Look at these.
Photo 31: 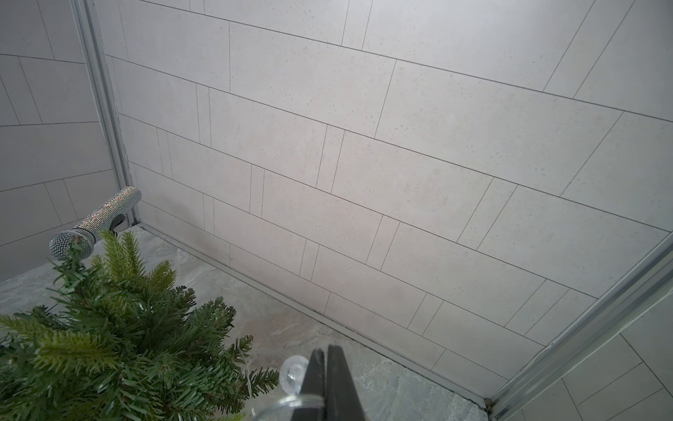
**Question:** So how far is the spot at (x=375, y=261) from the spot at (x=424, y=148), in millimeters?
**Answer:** Around 251 mm.

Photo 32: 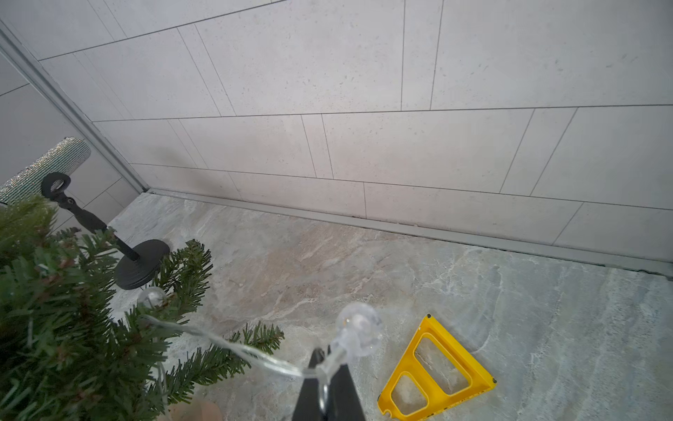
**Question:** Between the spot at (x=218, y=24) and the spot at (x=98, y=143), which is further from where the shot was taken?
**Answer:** The spot at (x=98, y=143).

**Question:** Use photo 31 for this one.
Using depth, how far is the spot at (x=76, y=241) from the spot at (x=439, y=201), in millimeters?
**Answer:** Around 628 mm.

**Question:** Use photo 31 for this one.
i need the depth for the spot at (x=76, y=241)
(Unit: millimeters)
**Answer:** Around 385 mm.

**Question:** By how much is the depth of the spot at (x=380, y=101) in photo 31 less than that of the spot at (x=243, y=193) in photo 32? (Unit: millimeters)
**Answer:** 197 mm.

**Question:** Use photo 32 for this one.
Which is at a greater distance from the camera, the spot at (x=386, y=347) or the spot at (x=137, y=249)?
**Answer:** The spot at (x=137, y=249).

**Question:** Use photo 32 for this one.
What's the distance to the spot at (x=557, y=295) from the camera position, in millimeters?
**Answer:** Around 320 mm.

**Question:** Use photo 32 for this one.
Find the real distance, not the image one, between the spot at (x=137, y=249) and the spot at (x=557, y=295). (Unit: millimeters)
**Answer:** Around 789 mm.

